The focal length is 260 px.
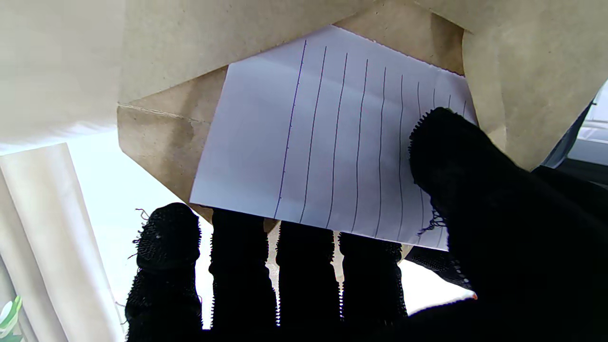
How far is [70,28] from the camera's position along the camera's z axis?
33.2cm

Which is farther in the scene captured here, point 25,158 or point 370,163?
point 25,158

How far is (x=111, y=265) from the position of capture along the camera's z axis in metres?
0.42

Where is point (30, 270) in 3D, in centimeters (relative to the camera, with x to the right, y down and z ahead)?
(-39.6, 14.8, 37.4)

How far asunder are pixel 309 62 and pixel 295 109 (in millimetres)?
22

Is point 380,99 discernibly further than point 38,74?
No

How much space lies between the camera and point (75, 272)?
39.6 cm

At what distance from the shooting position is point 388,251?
0.12 meters

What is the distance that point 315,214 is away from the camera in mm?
108

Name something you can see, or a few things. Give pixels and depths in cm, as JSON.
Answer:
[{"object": "lined white folded letter", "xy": [327, 143], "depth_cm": 11.1}]

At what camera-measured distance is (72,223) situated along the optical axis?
15.09 inches

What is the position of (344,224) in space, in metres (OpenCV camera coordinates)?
(0.019, 0.023, 0.110)

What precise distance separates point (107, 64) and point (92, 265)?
307 mm

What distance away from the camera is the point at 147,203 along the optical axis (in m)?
0.42

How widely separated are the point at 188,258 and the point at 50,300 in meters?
0.47

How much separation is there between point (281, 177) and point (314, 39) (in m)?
0.06

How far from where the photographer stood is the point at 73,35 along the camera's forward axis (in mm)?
335
